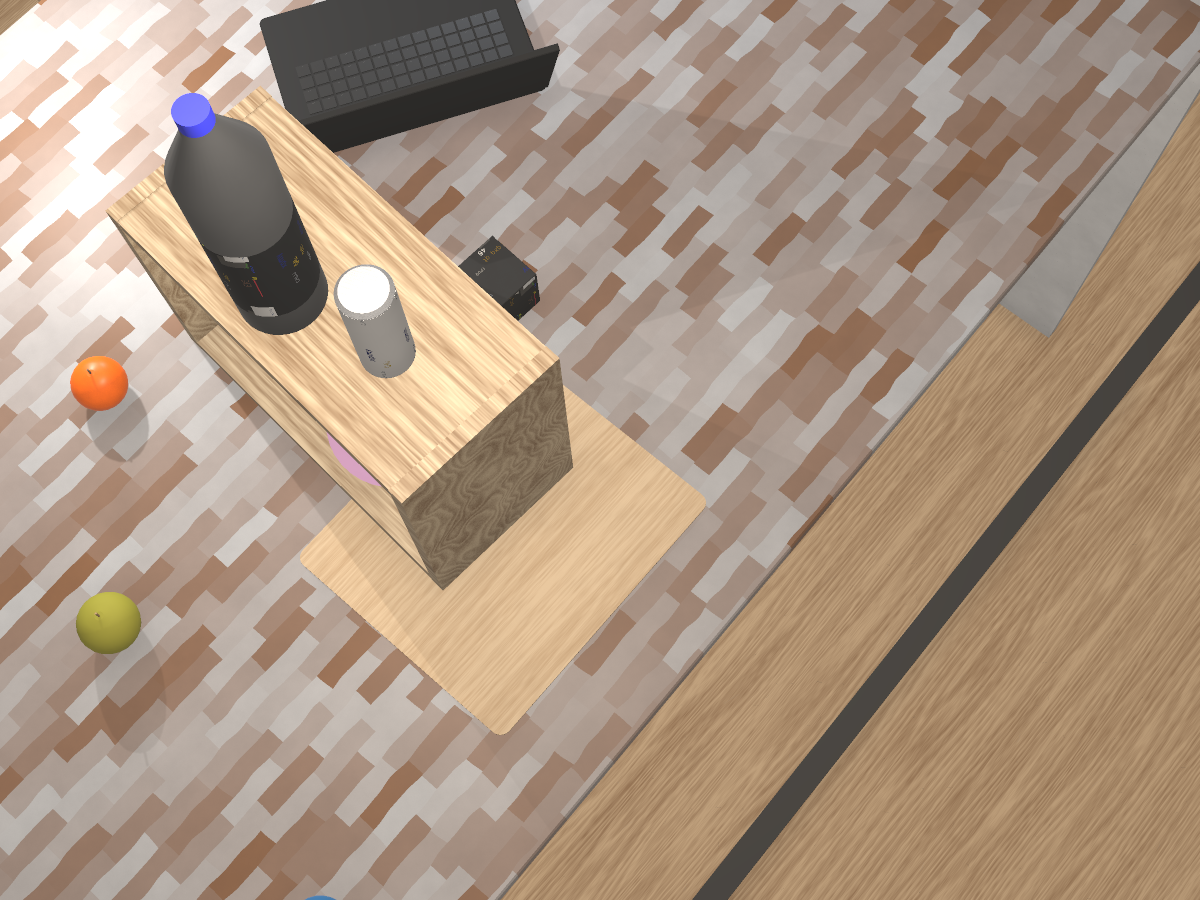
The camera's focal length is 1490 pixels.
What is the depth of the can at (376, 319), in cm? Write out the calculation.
Real size ≈ 5.1 cm
Edges: (348, 330), (403, 311)
Size in the image = √((403 − 348)² + (330 − 311)²) = 58 px
Depth = focal length × real size ÷ size in the image = 1490 × 5.1 ÷ 58 = 131.0 cm
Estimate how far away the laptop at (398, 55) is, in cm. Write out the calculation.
Real size ≈ 31.6 cm
Edges: (280, 91), (521, 19)
Size in the image = √((521 − 280)² + (91 − 19)²) = 252 px
Depth = focal length × real size ÷ size in the image = 1490 × 31.6 ÷ 252 = 186.8 cm
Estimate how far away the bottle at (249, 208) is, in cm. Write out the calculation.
Real size ≈ 8.3 cm
Edges: (196, 235), (287, 189)
Size in the image = √((287 − 196)² + (235 − 189)²) = 102 px
Depth = focal length × real size ÷ size in the image = 1490 × 8.3 ÷ 102 = 121.2 cm
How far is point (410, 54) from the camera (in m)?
1.862
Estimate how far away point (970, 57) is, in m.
1.854
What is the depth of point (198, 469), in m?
1.687
